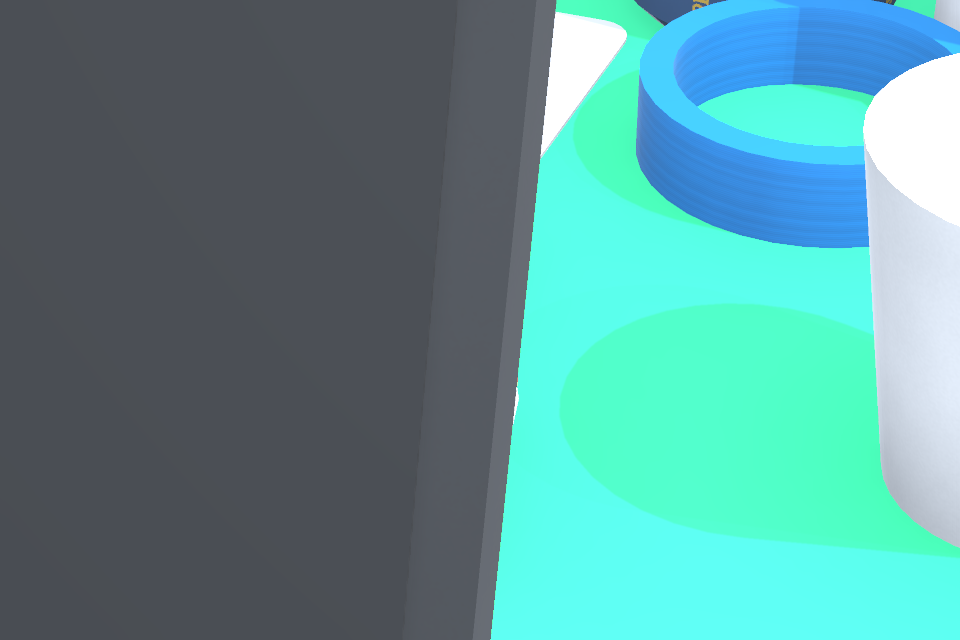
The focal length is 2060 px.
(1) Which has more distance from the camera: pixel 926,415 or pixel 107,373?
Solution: pixel 926,415
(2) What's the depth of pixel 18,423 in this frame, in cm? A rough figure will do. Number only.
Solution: 27
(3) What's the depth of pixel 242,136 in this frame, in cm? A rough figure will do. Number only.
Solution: 24
